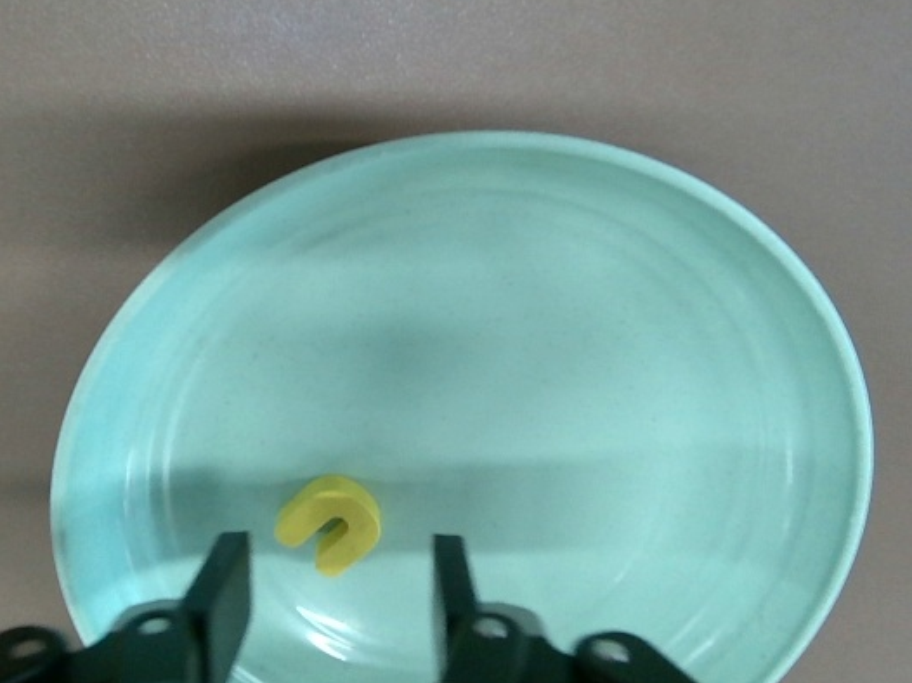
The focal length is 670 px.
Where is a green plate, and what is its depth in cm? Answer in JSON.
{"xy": [611, 363], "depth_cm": 17.0}
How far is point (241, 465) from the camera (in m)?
0.174
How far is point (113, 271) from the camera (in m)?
0.163
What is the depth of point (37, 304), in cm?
16.5
